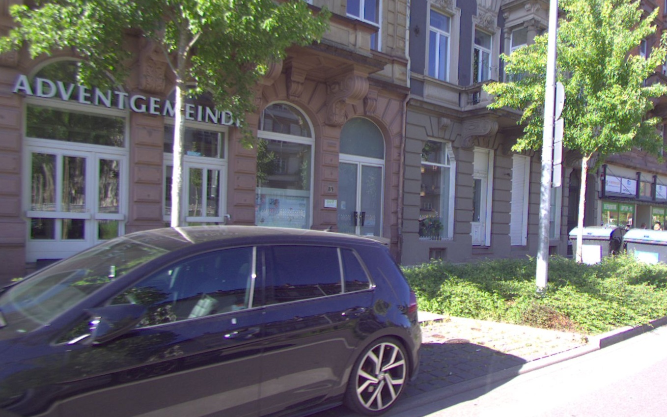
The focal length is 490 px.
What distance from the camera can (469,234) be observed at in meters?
15.8

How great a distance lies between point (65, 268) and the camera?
3.33 metres

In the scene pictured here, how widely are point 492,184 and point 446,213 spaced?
7.45 feet

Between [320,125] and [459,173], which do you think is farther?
[459,173]

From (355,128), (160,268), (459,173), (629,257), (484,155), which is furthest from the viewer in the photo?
(484,155)

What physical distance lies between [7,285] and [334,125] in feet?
32.1

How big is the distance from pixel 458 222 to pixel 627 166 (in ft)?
41.0

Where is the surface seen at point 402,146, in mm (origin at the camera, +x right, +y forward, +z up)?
(2008, 14036, 1725)

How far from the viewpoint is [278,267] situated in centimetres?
339

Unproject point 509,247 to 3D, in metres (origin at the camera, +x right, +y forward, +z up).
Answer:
(6.38, 17.13, -1.36)

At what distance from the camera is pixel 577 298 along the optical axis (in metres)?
7.22

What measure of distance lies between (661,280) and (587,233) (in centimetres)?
432

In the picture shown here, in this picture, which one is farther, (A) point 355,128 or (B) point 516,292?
(A) point 355,128

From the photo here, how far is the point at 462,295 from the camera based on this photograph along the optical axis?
7.81 meters

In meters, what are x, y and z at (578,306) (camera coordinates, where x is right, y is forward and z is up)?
(3.67, 6.95, -1.41)

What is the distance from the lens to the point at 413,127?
566 inches

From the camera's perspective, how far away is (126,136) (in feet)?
33.8

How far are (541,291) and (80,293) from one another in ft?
21.3

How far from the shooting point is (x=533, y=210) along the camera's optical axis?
1801 cm

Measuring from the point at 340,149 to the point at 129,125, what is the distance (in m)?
5.32

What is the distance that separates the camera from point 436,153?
19976 millimetres

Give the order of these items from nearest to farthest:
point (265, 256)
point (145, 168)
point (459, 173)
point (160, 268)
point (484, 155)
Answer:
point (160, 268) < point (265, 256) < point (145, 168) < point (459, 173) < point (484, 155)

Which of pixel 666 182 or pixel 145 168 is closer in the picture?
pixel 145 168
